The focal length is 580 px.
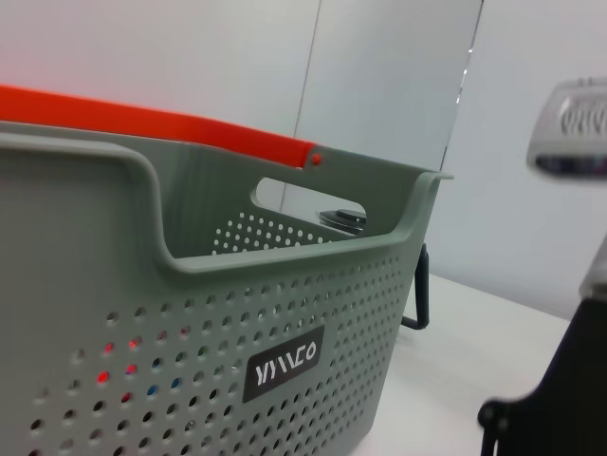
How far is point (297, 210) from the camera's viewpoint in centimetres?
69.5

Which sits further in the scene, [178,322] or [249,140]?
[249,140]

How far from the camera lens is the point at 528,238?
902mm

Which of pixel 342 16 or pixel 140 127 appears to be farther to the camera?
pixel 342 16

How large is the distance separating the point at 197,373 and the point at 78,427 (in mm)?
48

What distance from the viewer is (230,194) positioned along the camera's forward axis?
19.87 inches

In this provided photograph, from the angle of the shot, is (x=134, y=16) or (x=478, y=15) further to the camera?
(x=478, y=15)

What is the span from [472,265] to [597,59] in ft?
1.160

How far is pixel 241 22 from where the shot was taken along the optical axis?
543mm

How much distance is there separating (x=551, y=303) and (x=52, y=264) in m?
0.869

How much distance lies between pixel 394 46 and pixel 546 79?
27.1cm

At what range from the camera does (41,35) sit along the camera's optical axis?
403 mm

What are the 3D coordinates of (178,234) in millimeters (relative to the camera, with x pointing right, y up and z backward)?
(-105, -2, -513)

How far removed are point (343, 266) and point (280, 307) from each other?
0.163 feet

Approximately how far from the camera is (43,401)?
16.9 centimetres

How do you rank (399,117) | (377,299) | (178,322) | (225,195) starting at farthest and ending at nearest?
1. (399,117)
2. (225,195)
3. (377,299)
4. (178,322)

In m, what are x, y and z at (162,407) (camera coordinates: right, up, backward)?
(-0.048, -0.063, -0.208)

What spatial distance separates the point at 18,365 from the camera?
160 mm

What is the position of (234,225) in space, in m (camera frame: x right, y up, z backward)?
(-0.055, 0.006, -0.505)

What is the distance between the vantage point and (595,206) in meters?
0.851

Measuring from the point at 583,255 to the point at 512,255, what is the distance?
0.328 feet

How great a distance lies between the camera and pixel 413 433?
433mm

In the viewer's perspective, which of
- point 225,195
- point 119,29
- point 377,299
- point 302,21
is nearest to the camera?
point 377,299
